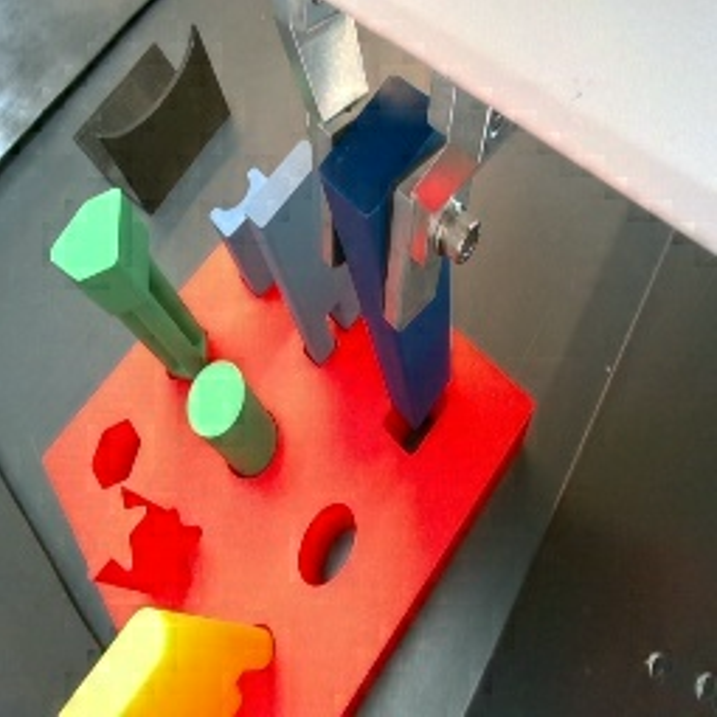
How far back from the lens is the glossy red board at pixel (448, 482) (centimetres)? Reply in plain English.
Measured from the camera, the glossy red board at pixel (448, 482) is 24.1 cm away.
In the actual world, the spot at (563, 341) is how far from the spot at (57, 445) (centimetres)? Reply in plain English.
A string stretched from the spot at (563, 341) to the spot at (57, 445) would measure 35.5 cm.
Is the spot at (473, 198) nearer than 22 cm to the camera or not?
nope
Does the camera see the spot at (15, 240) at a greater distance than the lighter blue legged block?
yep
